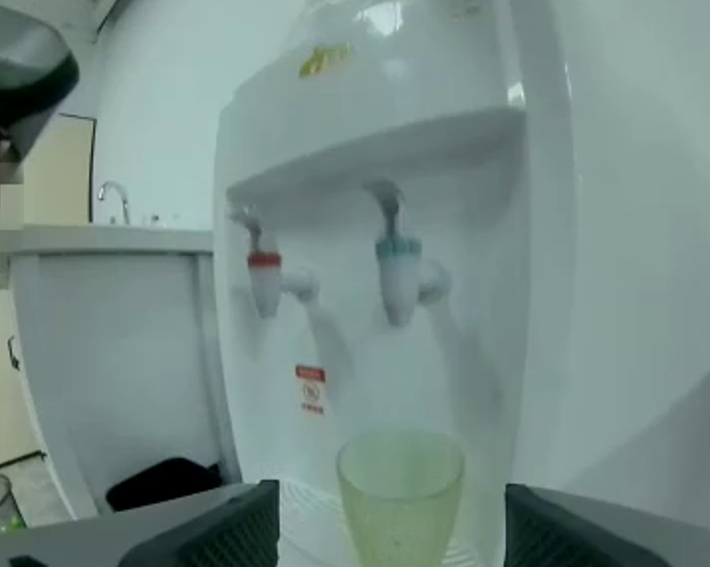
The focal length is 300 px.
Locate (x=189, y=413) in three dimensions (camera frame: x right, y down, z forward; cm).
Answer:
(-45.3, 33.1, 70.8)

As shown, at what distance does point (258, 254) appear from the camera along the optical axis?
0.211 meters

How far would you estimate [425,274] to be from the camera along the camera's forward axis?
19.0 centimetres

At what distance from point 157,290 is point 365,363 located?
638mm

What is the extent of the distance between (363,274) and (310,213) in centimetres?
7.2

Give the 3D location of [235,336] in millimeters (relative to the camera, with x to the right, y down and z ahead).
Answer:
(-118, 49, 283)

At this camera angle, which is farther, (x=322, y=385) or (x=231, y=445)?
(x=231, y=445)

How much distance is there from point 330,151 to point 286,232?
8.5 cm

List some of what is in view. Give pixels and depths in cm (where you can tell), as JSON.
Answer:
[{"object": "blue tap", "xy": [397, 268], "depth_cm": 15.3}, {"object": "red tap", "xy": [264, 276], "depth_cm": 21.2}, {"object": "pale green translucent cup", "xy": [401, 510]}, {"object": "white water dispenser", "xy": [401, 209]}]

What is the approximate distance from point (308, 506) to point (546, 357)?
26.2 cm

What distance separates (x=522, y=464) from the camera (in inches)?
5.12

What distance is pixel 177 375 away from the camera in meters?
0.688

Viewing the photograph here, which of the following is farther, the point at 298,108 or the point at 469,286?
the point at 298,108

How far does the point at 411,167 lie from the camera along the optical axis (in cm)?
19.7

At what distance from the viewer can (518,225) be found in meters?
0.154

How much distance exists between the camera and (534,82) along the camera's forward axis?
135 mm

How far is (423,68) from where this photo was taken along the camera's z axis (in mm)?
170

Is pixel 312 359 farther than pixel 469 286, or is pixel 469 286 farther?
pixel 312 359
